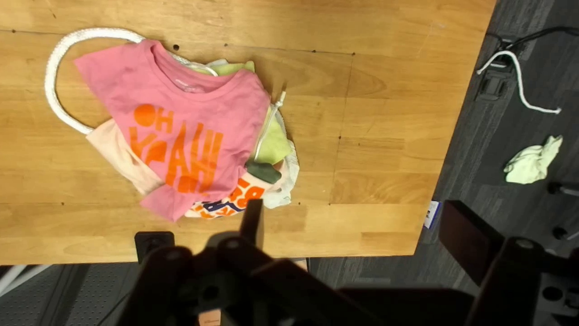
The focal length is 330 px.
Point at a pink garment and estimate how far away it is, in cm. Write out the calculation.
Pixel: (187, 114)
Endpoints: (153, 40), (226, 196)
Size in pixels = sqrt((226 - 153)^2 + (196 - 40)^2) = 172 px
True size ≈ 26.8 cm
Depth = focal length * true size / size in pixels = 330 * 26.8 / 172 = 51.4 cm
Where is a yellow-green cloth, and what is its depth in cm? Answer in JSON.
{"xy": [274, 151], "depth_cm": 54.1}
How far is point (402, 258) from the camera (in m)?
2.109
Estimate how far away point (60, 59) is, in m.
0.519
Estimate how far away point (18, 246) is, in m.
0.672
